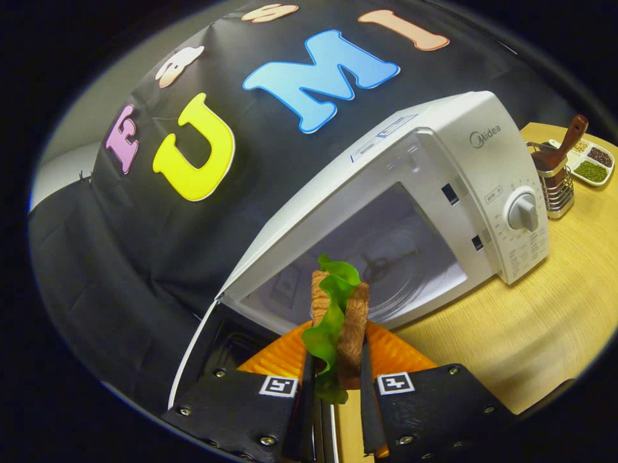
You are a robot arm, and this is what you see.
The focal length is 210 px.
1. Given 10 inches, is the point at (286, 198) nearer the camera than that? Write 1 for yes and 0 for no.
0
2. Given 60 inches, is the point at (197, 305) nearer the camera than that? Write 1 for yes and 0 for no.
1
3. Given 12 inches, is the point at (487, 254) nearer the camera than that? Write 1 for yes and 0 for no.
1
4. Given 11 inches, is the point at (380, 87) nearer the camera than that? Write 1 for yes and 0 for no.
0
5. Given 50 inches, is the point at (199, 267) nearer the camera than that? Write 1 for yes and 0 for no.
1
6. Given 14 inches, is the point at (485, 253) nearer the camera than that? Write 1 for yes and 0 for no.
1
